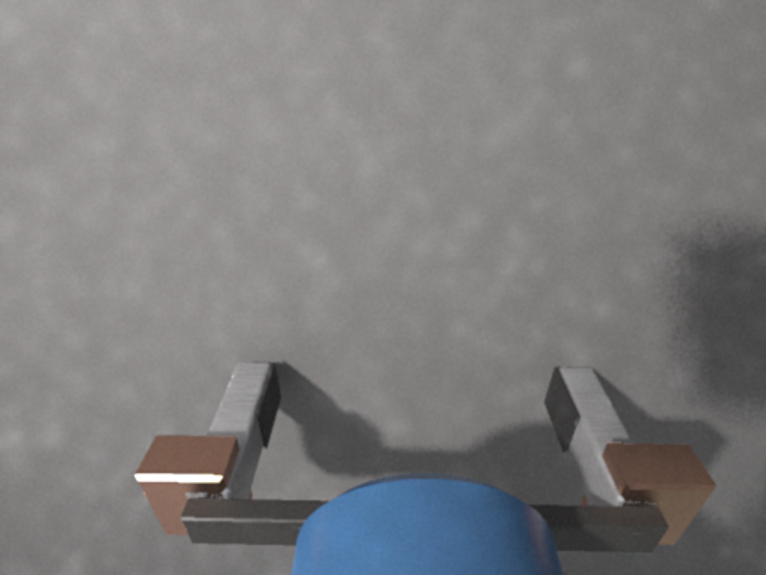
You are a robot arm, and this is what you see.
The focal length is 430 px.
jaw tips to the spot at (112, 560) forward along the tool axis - 1.5 centimetres.
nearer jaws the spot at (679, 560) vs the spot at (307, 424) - The spot at (307, 424).
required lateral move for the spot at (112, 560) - Left.
